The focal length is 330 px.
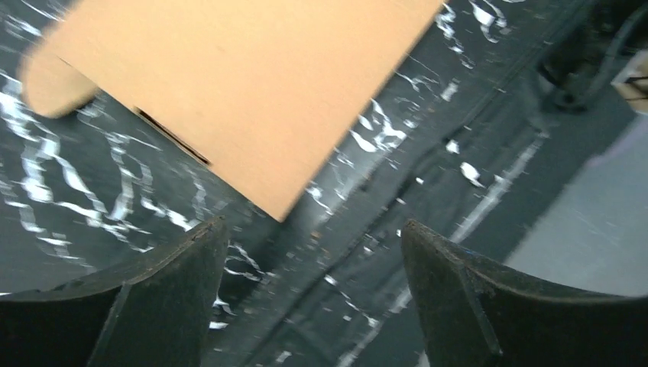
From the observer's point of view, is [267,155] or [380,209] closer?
[267,155]

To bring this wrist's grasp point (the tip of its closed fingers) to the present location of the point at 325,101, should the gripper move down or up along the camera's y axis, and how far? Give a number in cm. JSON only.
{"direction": "up", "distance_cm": 7.8}

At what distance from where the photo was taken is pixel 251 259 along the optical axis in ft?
0.929

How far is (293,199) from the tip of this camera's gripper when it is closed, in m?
0.081

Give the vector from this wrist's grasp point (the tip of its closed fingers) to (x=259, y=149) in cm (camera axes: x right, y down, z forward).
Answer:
(-3.8, -4.3, 7.6)

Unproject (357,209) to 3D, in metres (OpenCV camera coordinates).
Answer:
(0.036, 0.020, 0.301)

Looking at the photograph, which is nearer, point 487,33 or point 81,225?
point 81,225

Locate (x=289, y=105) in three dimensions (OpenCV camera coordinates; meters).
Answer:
(-0.020, -0.057, 0.230)

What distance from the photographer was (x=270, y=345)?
0.938 ft

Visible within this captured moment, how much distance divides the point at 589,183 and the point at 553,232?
65 mm

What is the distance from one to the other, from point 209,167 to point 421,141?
196 millimetres

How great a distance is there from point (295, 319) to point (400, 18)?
259mm

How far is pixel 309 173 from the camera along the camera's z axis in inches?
9.07

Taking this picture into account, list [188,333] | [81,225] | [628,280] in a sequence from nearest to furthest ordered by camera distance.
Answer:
[188,333] → [81,225] → [628,280]

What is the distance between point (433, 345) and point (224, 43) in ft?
0.708

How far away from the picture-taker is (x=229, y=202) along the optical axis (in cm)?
28.2

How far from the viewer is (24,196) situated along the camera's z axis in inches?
10.22

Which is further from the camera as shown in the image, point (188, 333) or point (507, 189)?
point (507, 189)

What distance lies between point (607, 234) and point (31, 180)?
532 millimetres

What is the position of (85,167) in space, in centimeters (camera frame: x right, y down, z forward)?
(-19.0, -1.6, 26.7)

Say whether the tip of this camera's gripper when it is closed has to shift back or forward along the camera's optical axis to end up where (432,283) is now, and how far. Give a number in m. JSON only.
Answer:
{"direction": "back", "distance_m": 0.046}

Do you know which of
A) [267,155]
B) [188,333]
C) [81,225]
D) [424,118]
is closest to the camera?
[188,333]

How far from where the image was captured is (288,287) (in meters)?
0.290

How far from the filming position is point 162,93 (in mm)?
217

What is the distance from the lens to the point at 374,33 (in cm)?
24.1

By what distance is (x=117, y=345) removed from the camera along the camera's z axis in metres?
0.065

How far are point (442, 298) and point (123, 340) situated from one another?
0.081 m
